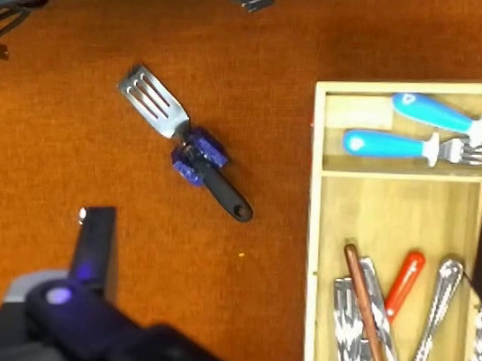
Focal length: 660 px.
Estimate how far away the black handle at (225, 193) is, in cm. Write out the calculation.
True size ≈ 9.4 cm
Edge pixels: (195, 160), (249, 220)
Size in pixels = √((249 − 195)² + (220 − 160)²) = 81 px
Depth = focal length × true size / size in pixels = 660 × 9.4 / 81 = 76.6 cm
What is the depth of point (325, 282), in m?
0.677
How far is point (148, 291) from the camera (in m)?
0.833
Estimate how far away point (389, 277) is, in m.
0.663
